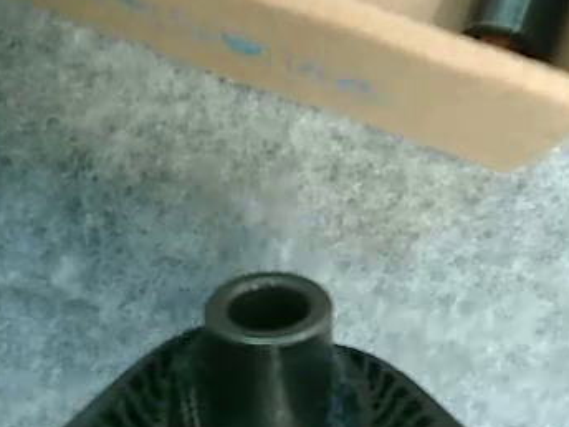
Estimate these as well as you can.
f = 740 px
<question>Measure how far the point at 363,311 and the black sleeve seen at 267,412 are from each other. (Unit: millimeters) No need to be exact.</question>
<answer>55 millimetres</answer>
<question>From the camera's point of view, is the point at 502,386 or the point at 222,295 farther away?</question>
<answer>The point at 502,386</answer>
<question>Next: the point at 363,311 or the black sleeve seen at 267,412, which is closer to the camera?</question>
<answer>The black sleeve seen at 267,412</answer>
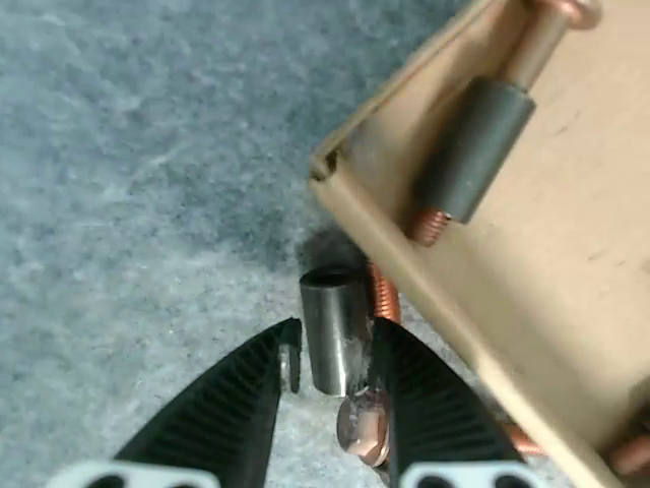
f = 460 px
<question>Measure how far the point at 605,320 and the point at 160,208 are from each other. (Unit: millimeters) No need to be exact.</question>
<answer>139 millimetres</answer>
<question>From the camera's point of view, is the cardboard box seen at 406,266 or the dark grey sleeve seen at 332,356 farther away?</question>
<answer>The dark grey sleeve</answer>
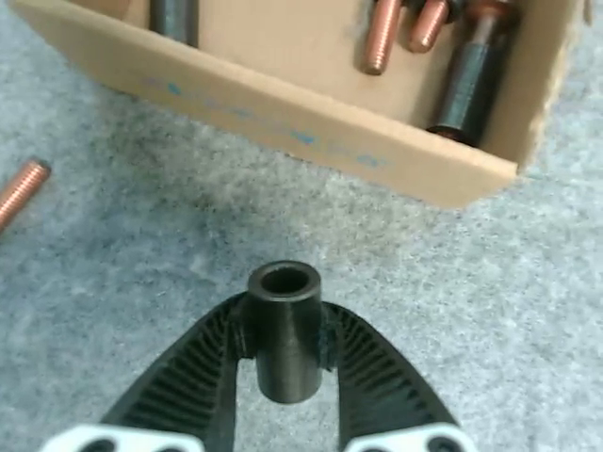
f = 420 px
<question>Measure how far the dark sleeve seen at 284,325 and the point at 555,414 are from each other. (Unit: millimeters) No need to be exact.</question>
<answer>114 millimetres</answer>
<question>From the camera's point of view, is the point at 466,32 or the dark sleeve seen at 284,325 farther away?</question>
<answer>The point at 466,32</answer>
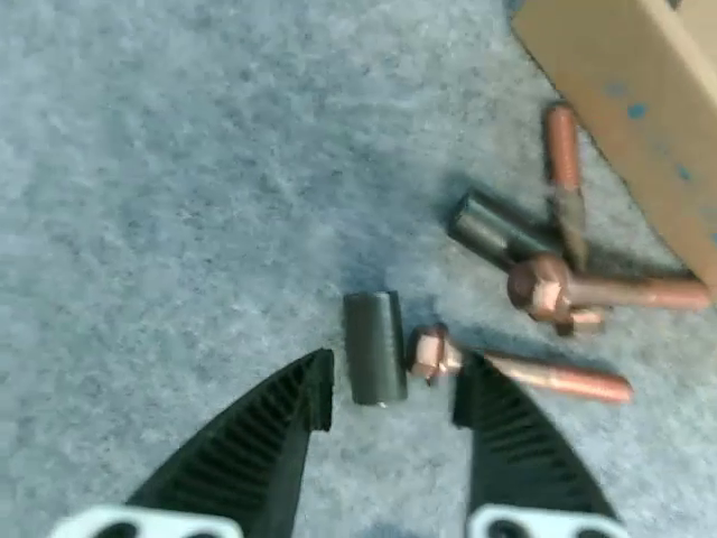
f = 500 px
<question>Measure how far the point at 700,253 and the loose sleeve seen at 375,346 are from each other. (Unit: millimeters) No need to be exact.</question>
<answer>107 millimetres</answer>
